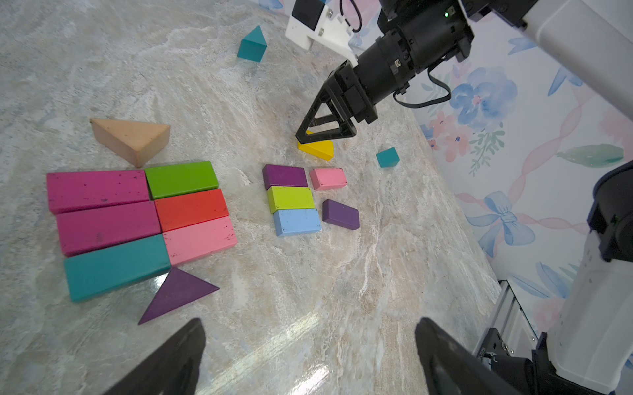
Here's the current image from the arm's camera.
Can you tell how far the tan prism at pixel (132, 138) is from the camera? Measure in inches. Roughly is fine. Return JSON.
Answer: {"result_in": 8}
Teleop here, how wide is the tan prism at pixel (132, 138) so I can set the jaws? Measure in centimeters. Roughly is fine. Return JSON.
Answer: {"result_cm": 3}
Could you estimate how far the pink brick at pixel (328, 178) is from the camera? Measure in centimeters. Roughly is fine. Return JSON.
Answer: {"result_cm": 34}
